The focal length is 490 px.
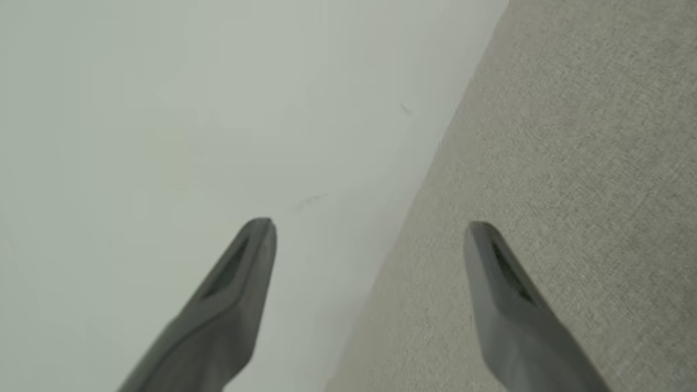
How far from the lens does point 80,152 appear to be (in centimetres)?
63.5

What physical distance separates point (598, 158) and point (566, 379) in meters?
0.16

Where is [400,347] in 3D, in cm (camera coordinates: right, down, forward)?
(3.8, 11.1, 35.1)

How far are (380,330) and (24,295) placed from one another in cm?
62.9

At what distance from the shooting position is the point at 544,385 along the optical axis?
0.07 m

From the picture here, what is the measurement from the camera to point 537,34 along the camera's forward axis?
0.953 feet

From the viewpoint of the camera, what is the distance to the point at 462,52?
56.4 cm

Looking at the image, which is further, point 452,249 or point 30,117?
point 30,117

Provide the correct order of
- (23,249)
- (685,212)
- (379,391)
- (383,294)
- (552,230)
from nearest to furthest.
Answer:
(685,212) < (552,230) < (379,391) < (383,294) < (23,249)

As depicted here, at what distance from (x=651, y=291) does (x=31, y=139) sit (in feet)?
2.29

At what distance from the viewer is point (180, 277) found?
738mm

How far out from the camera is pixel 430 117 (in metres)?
0.60

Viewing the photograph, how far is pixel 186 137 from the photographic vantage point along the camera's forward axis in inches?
24.54

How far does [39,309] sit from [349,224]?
513mm

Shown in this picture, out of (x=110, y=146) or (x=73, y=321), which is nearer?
(x=110, y=146)

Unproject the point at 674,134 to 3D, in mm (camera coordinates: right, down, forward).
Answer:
(118, -22, 165)

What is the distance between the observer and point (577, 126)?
219 mm

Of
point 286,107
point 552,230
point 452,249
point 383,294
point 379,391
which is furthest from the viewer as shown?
point 286,107

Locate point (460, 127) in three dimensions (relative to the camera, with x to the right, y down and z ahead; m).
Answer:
(0.090, -0.056, 0.383)

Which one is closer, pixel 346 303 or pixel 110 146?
pixel 110 146

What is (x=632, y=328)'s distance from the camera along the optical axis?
16.1cm

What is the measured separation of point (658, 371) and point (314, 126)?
20.03 inches

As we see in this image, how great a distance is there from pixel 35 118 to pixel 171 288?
0.30m
